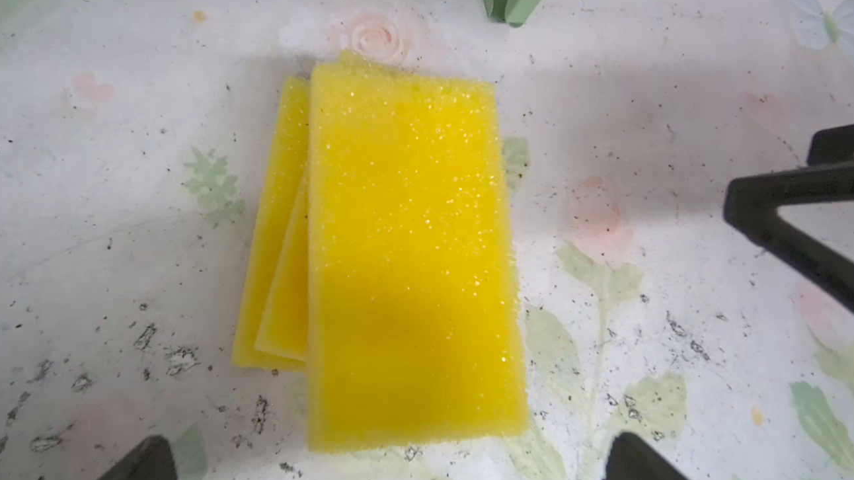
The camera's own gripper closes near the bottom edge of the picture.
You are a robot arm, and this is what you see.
> Distance from the jaw tips to the yellow sponge at (416, 352) along the approach axis? In cm, please. No need to be exact.
Estimated 4 cm.
